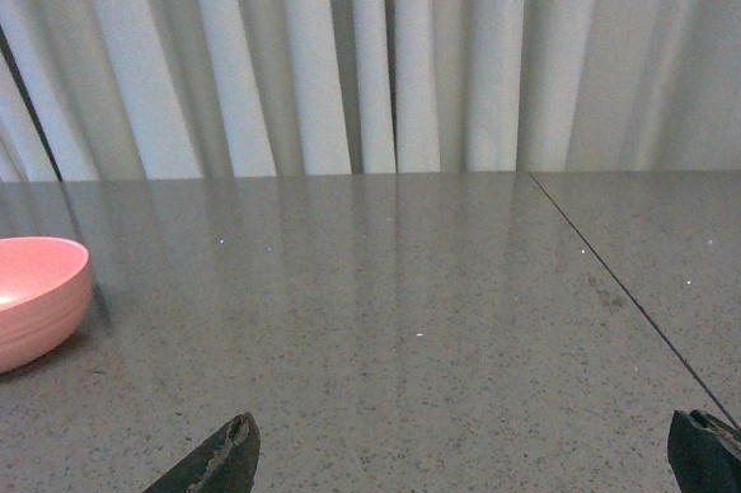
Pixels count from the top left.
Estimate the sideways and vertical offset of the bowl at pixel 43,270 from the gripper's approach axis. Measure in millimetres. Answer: left: 281 mm, then down: 91 mm
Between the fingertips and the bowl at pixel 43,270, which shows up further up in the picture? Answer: the bowl at pixel 43,270
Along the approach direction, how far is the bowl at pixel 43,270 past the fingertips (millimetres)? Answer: around 263 mm
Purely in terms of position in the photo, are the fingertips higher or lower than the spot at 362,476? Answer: higher
